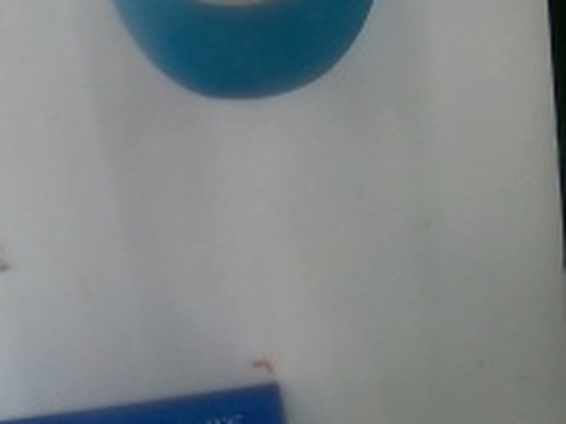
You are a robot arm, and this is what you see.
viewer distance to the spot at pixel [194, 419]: 309 millimeters.
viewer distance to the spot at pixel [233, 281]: 310 millimeters.
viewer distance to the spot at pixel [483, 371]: 335 millimeters.
